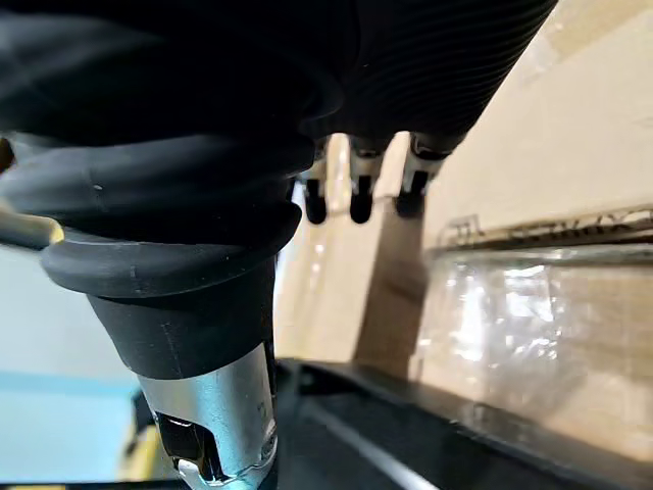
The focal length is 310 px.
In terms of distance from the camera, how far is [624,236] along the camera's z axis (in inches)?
4.30

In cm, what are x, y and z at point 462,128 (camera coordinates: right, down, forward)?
(4.2, -3.8, 8.9)

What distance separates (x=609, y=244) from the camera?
113mm

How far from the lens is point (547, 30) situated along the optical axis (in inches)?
5.64

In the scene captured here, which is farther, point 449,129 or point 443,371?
point 443,371

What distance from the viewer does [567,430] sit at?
109mm

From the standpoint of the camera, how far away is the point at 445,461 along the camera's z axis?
0.132 m

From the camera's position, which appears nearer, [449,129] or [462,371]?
[449,129]

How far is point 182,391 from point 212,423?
13 millimetres

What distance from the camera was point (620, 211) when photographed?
110mm

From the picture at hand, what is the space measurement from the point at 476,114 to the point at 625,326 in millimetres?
90

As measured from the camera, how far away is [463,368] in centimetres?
14.7

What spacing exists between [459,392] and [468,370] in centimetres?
1.1

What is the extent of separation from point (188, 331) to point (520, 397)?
13.0cm

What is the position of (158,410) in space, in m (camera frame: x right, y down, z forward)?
(-0.041, 0.040, 0.080)

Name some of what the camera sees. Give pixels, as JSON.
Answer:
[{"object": "dark housing", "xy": [429, 438]}]

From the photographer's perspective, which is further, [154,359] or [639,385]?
[639,385]

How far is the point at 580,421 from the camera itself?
108mm
